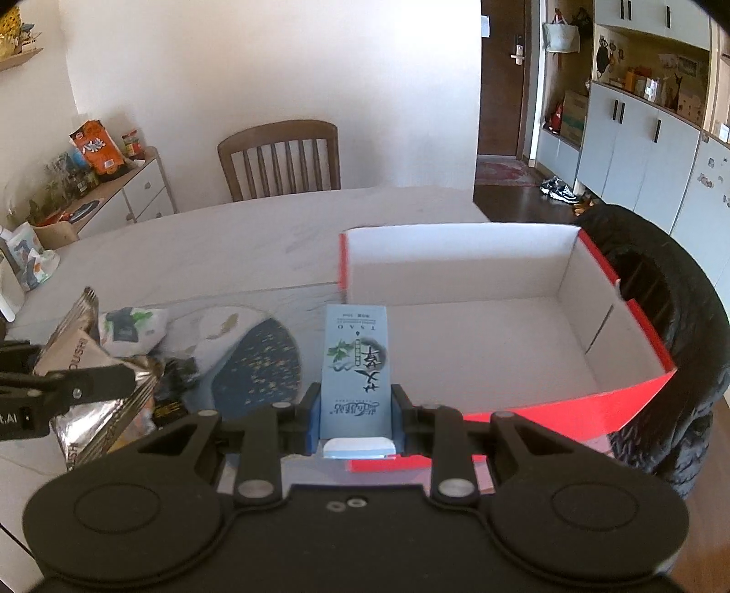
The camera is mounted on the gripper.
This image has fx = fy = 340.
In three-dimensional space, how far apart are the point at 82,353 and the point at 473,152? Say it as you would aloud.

one hundred forty-one centimetres

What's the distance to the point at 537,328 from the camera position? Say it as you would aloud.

thirty-seven centimetres

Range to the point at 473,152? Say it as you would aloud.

one hundred twenty-two centimetres

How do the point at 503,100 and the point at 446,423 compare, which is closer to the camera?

the point at 446,423

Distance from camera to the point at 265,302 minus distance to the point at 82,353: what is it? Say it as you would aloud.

twenty-nine centimetres

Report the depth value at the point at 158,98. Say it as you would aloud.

ninety-three centimetres

